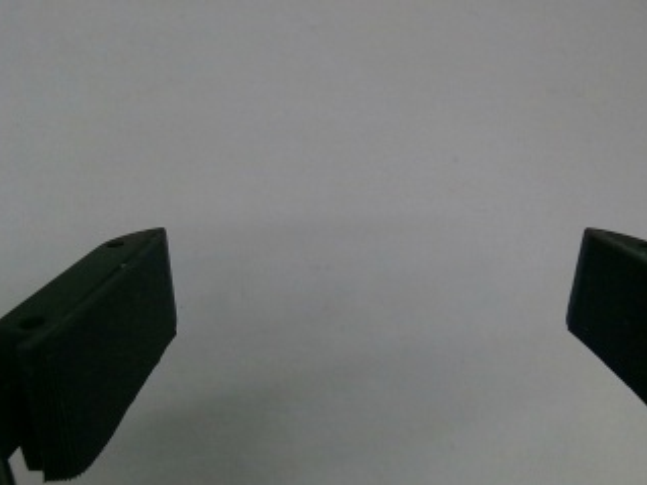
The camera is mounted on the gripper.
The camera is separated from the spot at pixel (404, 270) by 168 mm.
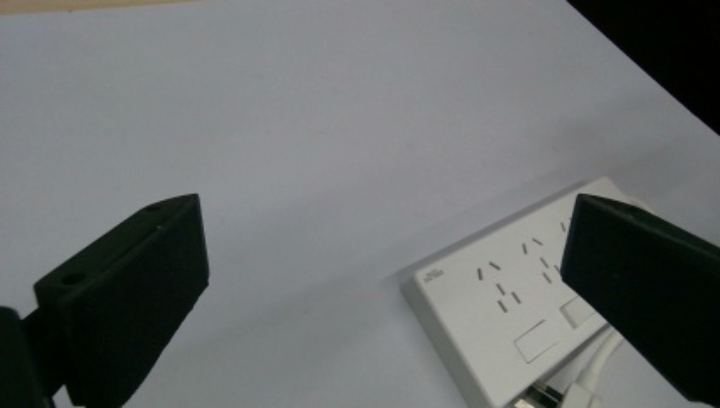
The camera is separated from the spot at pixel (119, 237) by 70 mm.
